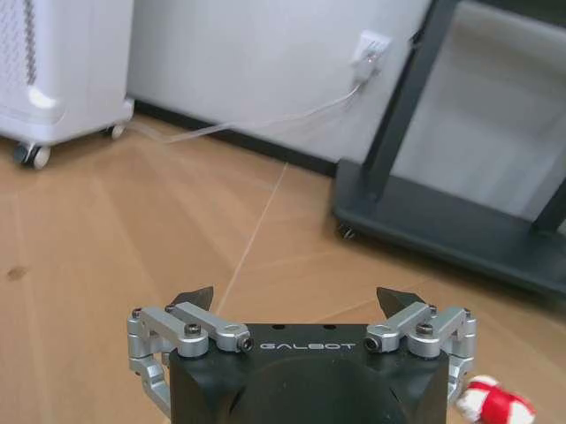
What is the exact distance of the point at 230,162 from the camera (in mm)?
1008

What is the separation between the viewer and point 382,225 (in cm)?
69.9

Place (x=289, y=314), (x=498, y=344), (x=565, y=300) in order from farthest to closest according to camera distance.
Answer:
(x=565, y=300) > (x=498, y=344) > (x=289, y=314)

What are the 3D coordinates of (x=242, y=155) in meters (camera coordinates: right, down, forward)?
(-0.113, -0.189, 1.090)

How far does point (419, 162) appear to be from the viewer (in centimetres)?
107.1

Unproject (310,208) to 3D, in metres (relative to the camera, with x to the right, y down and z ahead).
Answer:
(0.081, -0.018, 0.881)

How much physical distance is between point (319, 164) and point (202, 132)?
15.53 inches

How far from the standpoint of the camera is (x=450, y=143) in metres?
1.036

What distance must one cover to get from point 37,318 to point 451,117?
3.521 ft

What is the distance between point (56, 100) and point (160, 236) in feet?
1.072

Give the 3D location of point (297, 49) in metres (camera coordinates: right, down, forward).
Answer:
(0.054, -0.477, 0.993)

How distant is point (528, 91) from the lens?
0.946 meters

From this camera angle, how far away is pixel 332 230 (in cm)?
80.8

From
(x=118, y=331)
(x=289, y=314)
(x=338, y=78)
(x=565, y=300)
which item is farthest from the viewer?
(x=338, y=78)

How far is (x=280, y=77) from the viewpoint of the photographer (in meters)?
1.032

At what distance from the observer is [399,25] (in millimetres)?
928

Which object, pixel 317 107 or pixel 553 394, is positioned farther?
pixel 317 107

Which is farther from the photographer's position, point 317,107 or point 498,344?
point 317,107

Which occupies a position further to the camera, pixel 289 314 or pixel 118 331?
pixel 289 314

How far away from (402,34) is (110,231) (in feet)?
2.904

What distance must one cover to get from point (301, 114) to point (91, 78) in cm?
57.9

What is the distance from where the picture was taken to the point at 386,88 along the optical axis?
0.998 metres

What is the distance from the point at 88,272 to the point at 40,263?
64 mm
